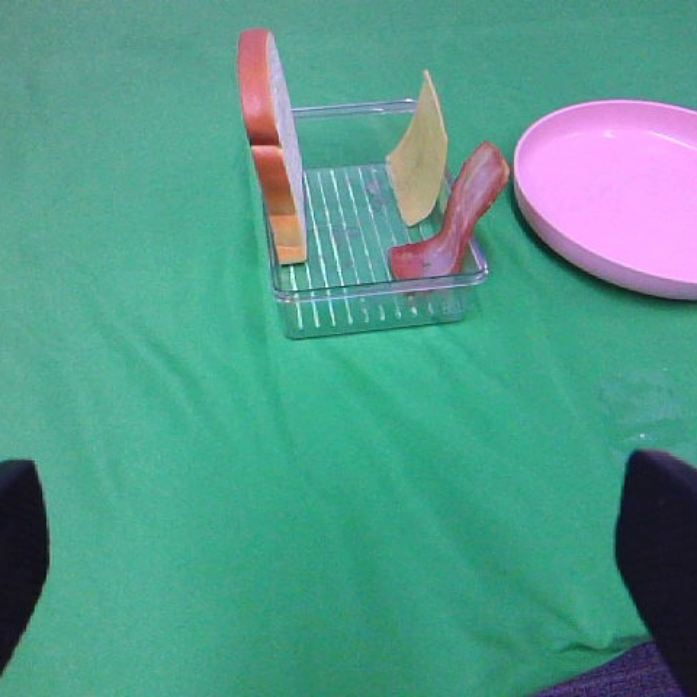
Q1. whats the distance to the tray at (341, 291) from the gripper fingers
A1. It measures 12.6 in.

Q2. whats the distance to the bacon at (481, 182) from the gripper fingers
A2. It measures 14.2 in.

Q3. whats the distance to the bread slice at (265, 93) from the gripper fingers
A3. It measures 13.1 in.

